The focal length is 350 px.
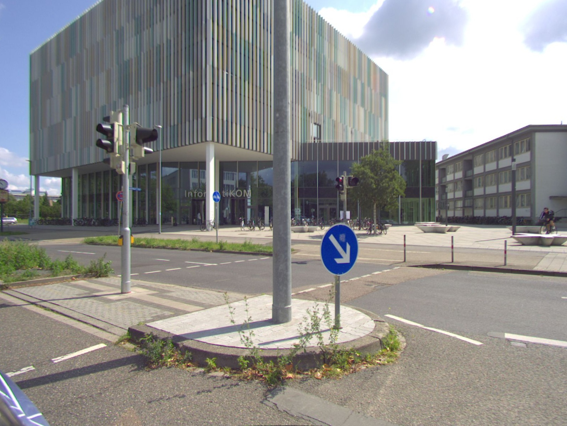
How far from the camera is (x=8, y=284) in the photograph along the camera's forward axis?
24.0 feet

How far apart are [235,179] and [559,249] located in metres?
34.6

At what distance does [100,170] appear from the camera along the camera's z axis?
48.4 metres

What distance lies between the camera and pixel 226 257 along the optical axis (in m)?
15.7

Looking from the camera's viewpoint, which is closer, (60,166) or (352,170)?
(352,170)

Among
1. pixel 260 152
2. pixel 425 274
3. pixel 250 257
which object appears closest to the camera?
pixel 425 274

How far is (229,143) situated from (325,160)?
46.3ft

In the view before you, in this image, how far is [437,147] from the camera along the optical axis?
142 feet

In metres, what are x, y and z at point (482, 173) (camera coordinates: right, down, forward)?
(29.65, -5.75, 52.66)

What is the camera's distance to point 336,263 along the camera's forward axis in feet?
43.6

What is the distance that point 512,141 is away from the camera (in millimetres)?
44156

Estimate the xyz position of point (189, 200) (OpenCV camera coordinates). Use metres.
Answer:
(-11.88, -1.57, 44.92)

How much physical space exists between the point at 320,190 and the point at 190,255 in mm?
29568

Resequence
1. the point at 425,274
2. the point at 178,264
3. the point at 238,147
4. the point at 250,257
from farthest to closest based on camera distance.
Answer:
the point at 238,147 → the point at 250,257 → the point at 178,264 → the point at 425,274

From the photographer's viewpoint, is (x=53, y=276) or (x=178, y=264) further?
(x=178, y=264)

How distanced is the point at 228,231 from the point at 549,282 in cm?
3347

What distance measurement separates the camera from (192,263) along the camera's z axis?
42.0ft

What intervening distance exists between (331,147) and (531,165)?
24257mm

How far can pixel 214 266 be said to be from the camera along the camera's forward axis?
39.8 ft

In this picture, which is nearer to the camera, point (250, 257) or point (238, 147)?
point (250, 257)

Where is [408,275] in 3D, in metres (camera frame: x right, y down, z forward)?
(3.62, 1.75, 10.23)

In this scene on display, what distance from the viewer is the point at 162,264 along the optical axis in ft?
41.0

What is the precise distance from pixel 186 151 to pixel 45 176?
113 ft
